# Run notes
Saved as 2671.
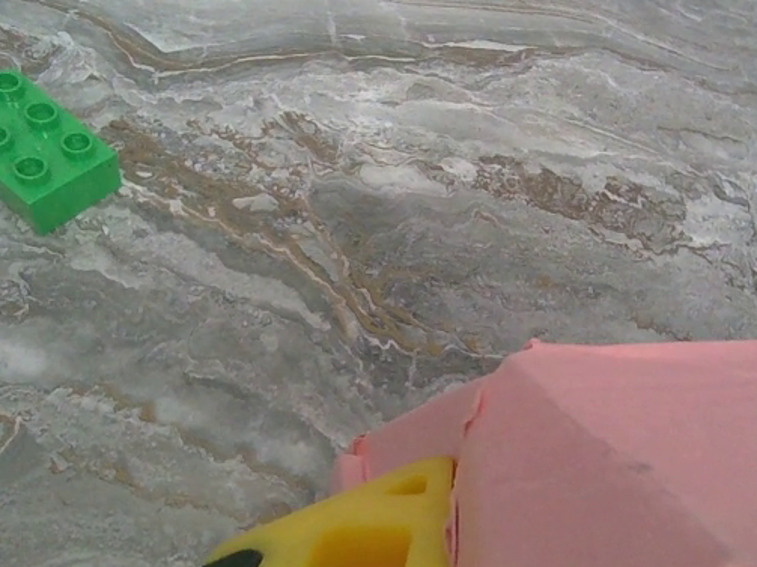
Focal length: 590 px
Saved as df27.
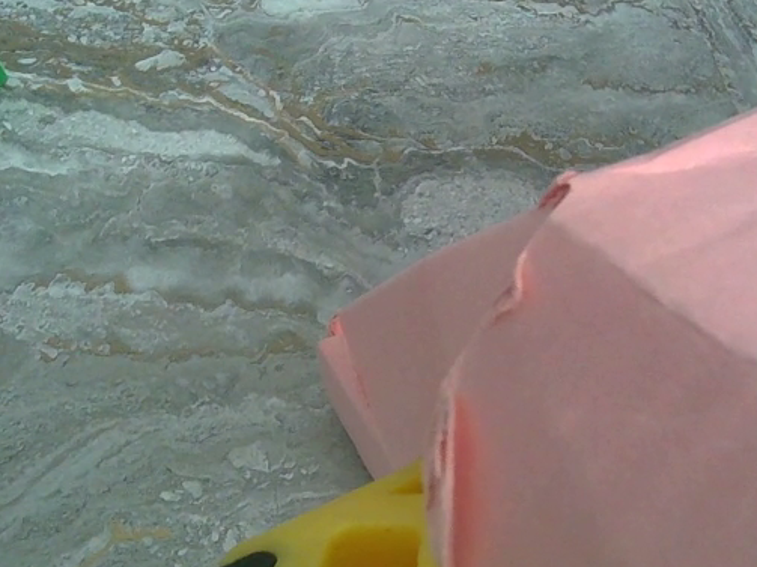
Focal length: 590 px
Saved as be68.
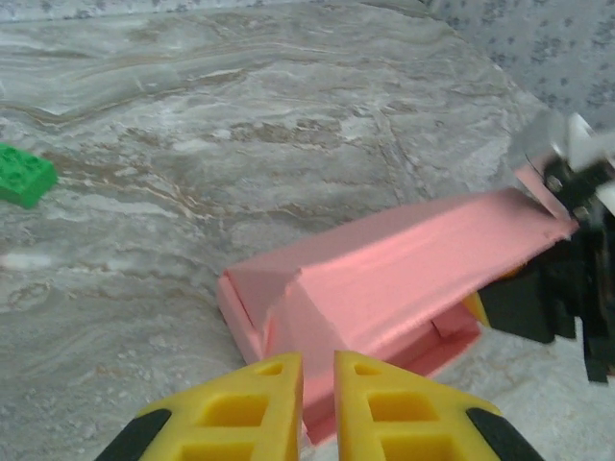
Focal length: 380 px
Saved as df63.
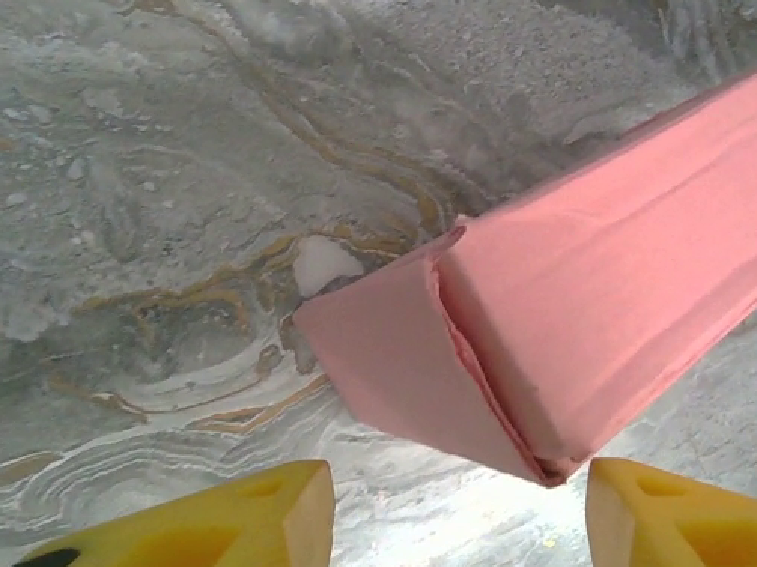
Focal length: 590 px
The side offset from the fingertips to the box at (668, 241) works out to 3.9 centimeters to the right.
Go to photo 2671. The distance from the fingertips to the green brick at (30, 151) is 18.2 centimeters.
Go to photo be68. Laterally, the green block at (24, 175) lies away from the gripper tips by 20.1 centimeters to the left.
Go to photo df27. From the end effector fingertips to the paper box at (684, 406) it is 5.3 centimeters.
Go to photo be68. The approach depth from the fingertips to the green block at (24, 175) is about 17.6 centimeters.
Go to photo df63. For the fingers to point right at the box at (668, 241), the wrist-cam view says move up.
